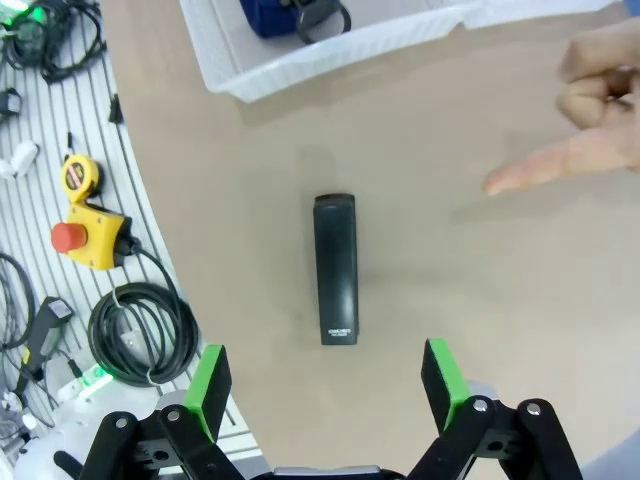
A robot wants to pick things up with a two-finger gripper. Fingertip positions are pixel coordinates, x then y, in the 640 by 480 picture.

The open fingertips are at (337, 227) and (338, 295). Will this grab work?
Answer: No

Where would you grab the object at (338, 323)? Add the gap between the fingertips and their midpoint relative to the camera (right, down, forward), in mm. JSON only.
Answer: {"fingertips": [[307, 274], [370, 272]], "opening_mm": 50, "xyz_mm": [14, 21, 285]}

